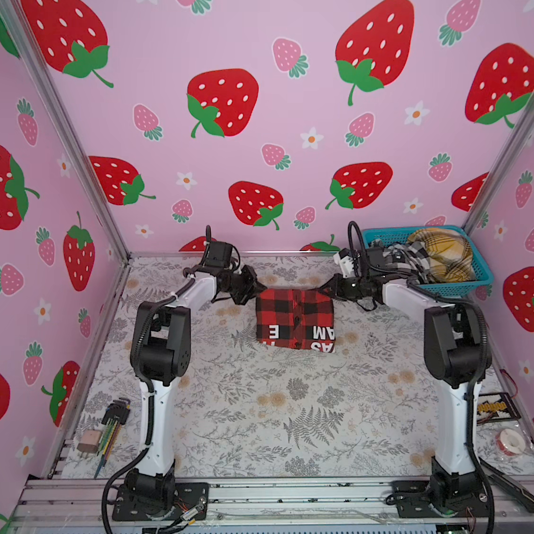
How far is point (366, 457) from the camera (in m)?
0.815
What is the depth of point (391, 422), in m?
0.863
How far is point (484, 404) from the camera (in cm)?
87.2
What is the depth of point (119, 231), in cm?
118.2
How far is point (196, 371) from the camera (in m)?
0.954
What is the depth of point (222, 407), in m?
0.893
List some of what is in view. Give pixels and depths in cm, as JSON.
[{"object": "small tools bundle", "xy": [116, 415], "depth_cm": 85.3}, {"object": "white black plaid shirt", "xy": [411, 257], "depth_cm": 110.0}, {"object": "black flat bracket", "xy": [513, 488], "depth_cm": 75.8}, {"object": "aluminium base rail", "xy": [239, 503], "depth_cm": 76.6}, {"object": "clear tape roll", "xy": [509, 441], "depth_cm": 82.6}, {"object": "yellow plaid shirt", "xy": [451, 255], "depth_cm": 108.6}]
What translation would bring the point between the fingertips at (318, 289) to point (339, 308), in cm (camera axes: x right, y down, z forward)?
7.1, 5.8, 5.4
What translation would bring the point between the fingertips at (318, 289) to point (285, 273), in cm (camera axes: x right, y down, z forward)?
-9.3, -5.6, 14.7
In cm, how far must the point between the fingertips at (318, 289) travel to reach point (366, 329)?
18.8
